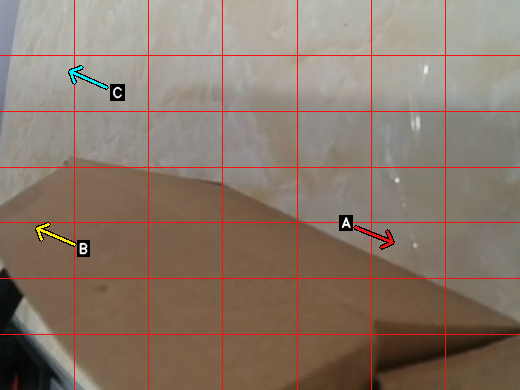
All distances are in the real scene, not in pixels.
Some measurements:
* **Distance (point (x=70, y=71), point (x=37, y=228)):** 0.35 metres
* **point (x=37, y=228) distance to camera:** 0.17 metres
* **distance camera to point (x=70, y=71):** 0.48 metres
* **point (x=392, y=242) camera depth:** 0.21 metres
